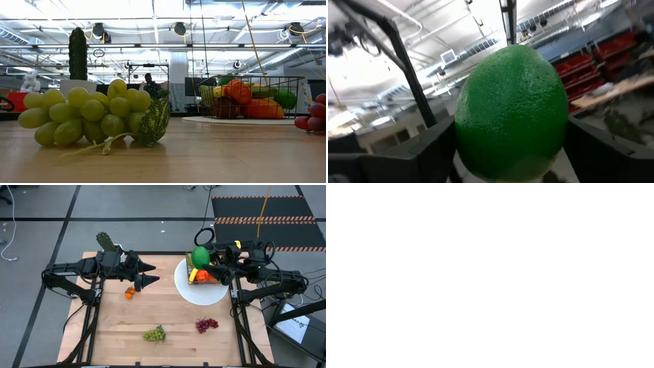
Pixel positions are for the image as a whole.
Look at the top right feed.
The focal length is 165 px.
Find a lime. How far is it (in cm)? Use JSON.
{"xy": [511, 112], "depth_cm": 7.7}
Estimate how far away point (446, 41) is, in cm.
379.1
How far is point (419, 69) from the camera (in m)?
4.394
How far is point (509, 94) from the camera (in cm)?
7.8
